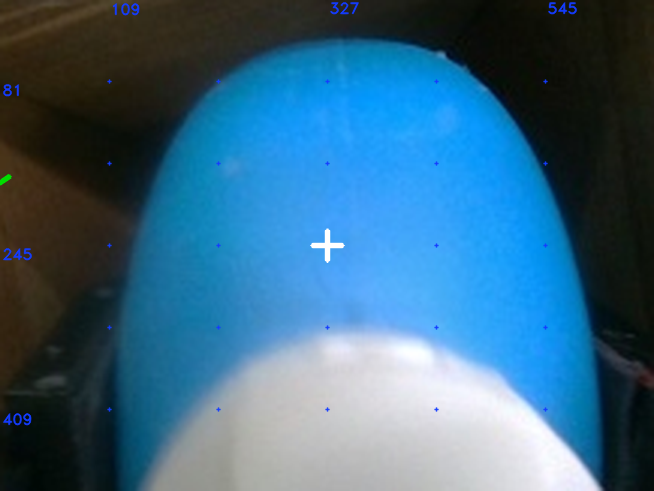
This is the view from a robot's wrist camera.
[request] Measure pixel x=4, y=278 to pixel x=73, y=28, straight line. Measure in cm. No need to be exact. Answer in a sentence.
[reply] The distance from pixel x=4, y=278 to pixel x=73, y=28 is 3 cm.
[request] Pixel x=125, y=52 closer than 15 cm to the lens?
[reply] yes
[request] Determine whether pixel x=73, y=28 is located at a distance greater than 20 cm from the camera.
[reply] no
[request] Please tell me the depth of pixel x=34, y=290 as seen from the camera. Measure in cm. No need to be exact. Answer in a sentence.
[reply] Pixel x=34, y=290 is at a depth of 9 cm.
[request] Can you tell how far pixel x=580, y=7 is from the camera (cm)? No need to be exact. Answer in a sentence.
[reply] The distance between the lens and pixel x=580, y=7 is 10 cm.
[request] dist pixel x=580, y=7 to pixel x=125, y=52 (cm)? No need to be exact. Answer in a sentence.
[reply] The vector from pixel x=580, y=7 to pixel x=125, y=52 has a length of 7 cm.
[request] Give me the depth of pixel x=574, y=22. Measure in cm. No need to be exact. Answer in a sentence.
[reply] The camera sees pixel x=574, y=22 at a depth of 10 cm.
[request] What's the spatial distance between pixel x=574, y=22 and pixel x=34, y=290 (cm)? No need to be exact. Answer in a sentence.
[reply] The vector from pixel x=574, y=22 to pixel x=34, y=290 has a length of 9 cm.
